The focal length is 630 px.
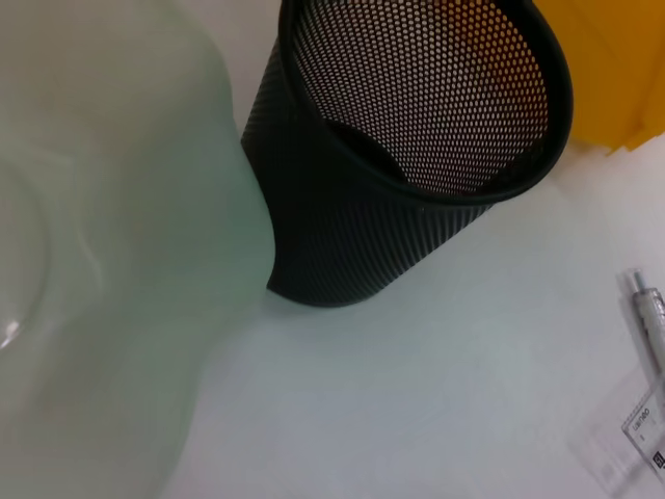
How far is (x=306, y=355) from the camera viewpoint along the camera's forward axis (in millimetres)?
239

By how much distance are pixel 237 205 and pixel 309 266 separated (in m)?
0.03

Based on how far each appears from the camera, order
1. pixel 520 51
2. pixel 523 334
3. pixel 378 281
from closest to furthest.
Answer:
1. pixel 520 51
2. pixel 378 281
3. pixel 523 334

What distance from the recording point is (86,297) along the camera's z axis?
21.7 centimetres

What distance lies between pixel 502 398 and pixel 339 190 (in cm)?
13.5

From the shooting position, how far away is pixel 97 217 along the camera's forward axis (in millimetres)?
225

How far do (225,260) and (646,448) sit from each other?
0.20 meters

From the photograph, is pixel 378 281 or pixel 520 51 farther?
pixel 378 281

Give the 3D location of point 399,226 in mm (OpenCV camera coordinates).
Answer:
(20, -7, 175)

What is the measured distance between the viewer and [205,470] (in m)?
0.22

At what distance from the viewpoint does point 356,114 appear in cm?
25.7

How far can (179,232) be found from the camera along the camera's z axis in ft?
0.69

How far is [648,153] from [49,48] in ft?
0.93

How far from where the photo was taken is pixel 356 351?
0.805 ft

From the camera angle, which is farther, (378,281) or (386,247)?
(378,281)

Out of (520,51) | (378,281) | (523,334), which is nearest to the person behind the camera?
(520,51)

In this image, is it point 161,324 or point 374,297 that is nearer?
point 161,324

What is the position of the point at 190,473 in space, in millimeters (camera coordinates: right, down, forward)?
(-45, 74, 214)

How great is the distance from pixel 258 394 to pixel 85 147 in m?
0.11

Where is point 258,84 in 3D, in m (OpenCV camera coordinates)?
(-0.029, -0.072, 0.271)

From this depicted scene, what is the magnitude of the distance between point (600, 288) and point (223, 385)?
6.89 inches

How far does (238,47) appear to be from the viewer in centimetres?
27.5

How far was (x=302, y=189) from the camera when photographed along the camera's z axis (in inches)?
7.00
